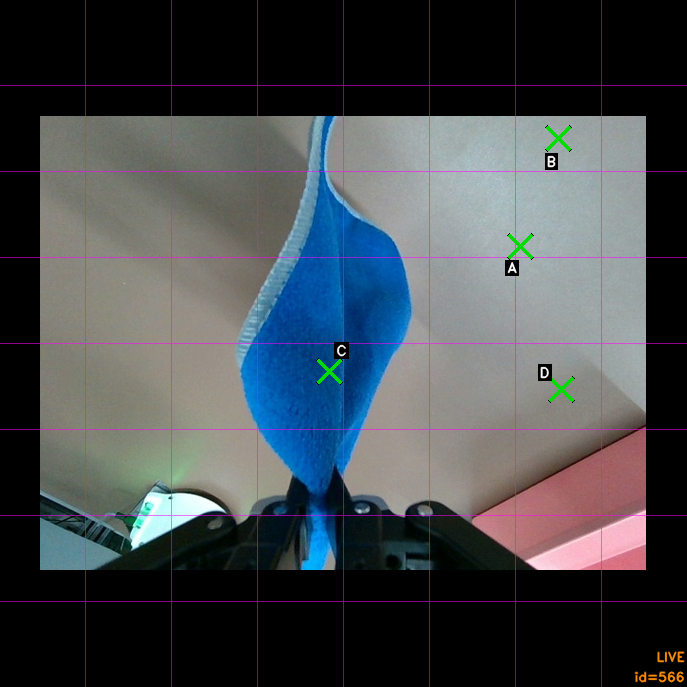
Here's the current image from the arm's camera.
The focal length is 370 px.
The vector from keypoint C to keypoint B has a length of 0.33 m.
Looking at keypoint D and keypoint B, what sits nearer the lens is keypoint B.
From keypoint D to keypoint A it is 0.20 m.
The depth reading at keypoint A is 0.37 m.
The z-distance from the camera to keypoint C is 0.14 m.
